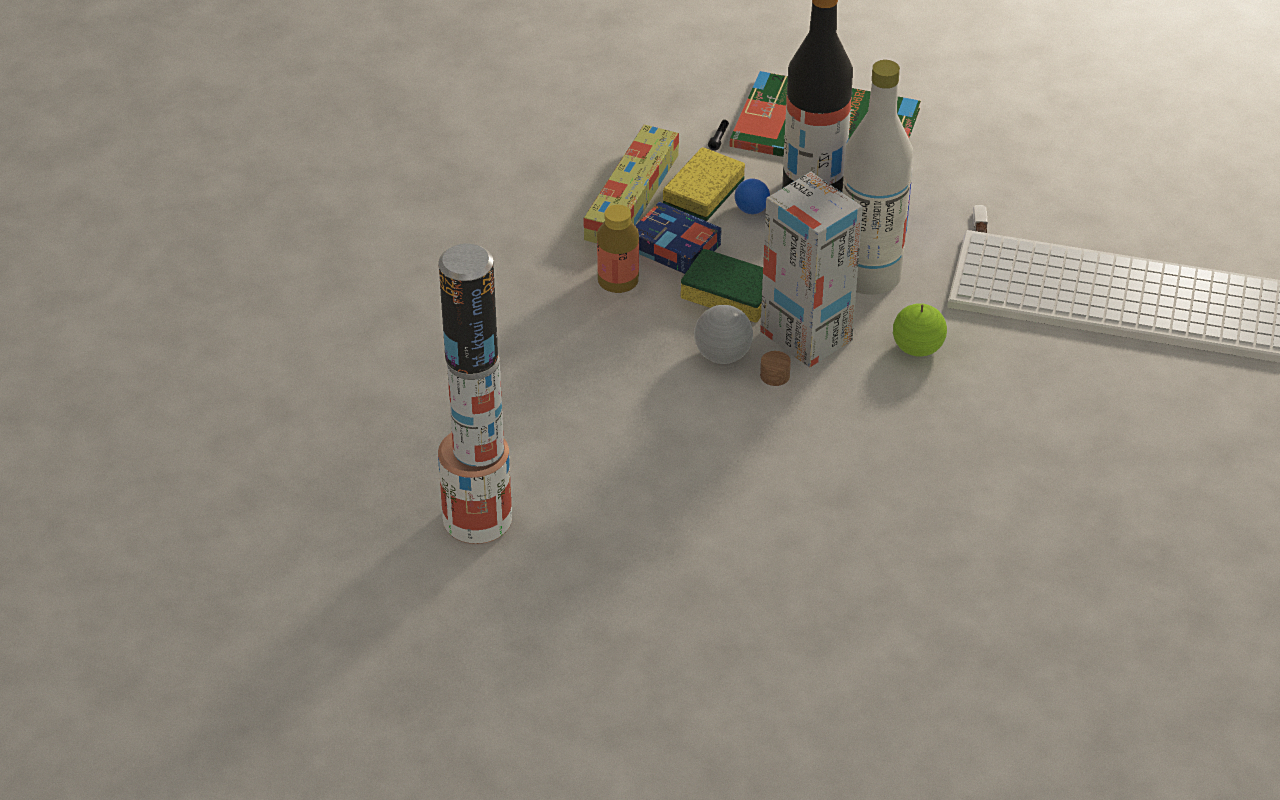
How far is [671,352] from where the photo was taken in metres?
3.010

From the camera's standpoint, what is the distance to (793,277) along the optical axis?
292.8cm

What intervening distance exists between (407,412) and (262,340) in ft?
0.687

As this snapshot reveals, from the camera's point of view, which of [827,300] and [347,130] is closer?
[827,300]

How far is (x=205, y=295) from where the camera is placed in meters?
3.079

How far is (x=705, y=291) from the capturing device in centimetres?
304.7

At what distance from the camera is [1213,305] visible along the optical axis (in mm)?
3043

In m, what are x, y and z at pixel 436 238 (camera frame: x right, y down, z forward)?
(-0.243, -0.193, 3.152)

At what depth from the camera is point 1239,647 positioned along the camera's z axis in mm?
2698

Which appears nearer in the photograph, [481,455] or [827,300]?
[481,455]

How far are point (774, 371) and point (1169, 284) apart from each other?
489mm

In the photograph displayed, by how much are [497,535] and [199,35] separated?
0.987 metres

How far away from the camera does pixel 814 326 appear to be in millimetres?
2950

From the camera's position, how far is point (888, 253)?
304.1 centimetres

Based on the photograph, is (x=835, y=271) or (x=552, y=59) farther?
(x=552, y=59)

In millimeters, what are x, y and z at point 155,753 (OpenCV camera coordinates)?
(-477, 348, 2600)

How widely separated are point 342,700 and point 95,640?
0.271 m
